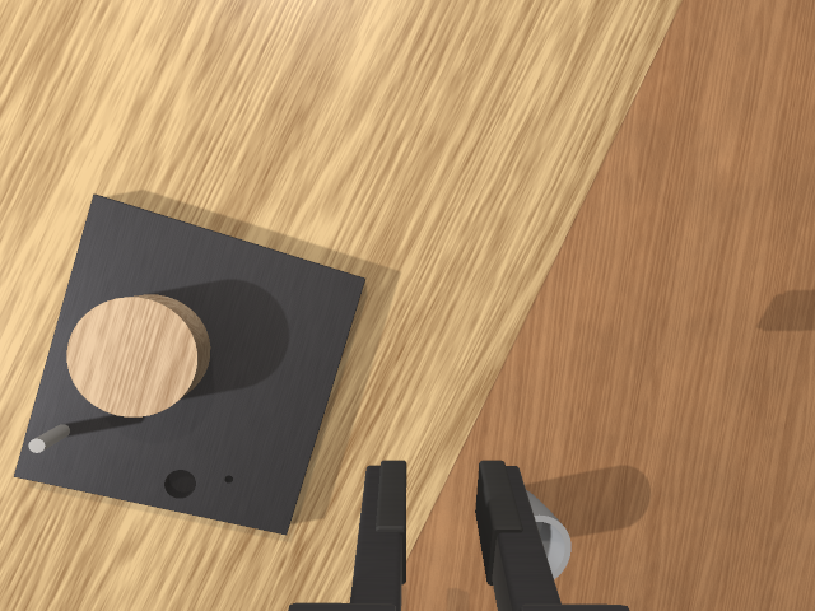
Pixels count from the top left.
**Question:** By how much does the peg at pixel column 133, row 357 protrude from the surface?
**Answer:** 2.0 cm

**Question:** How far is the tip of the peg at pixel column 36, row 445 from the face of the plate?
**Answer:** 1.8 cm

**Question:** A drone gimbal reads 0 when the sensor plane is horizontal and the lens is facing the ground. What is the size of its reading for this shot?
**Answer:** 9°

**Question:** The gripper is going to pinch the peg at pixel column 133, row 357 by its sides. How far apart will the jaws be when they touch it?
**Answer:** 5.3 cm

